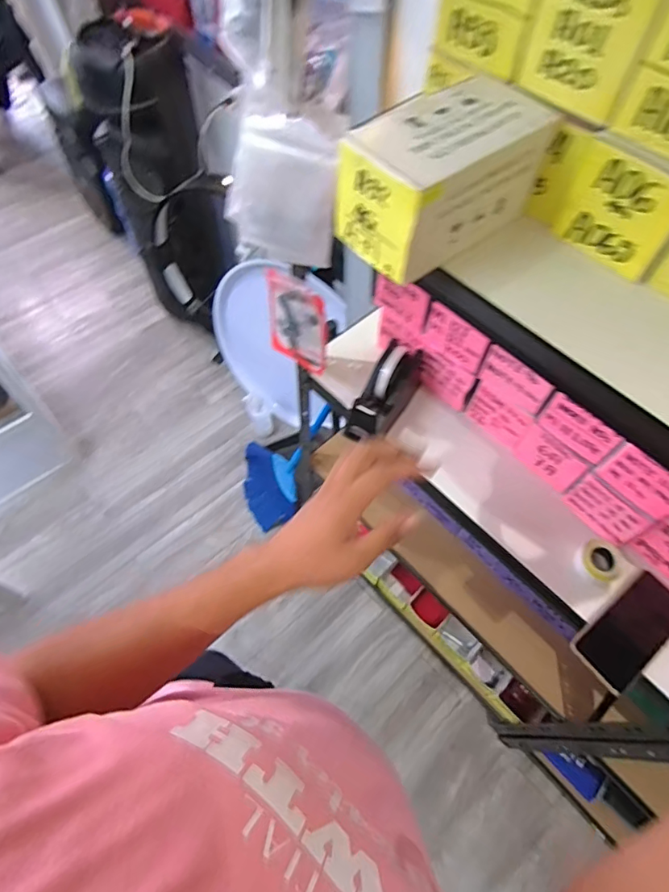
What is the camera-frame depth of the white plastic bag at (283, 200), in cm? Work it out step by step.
Opposite edges: (282, 114), (283, 264)
Real span across the line of sight: about 16.5 cm
Span in the image = sqrt((283 - 282)^2 + (264 - 114)^2) = 150 px
Focal length: about 500 px
Depth = focal length * real span / span in the image = 500 * 16.5 / 150 = 55.0 cm
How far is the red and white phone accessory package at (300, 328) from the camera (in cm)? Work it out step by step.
Opposite edges: (270, 270), (320, 374)
Real span across the line of sight: about 17.3 cm
Span in the image = sqrt((320 - 270)^2 + (374 - 270)^2) = 115 px
Depth = focal length * real span / span in the image = 500 * 17.3 / 115 = 75.2 cm
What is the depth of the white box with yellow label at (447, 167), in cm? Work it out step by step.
Opposite edges: (336, 238), (558, 113)
Real span across the line of sight: about 23.2 cm
Span in the image = sqrt((558 - 336)^2 + (238 - 113)^2) = 255 px
Depth = focal length * real span / span in the image = 500 * 23.2 / 255 = 45.5 cm
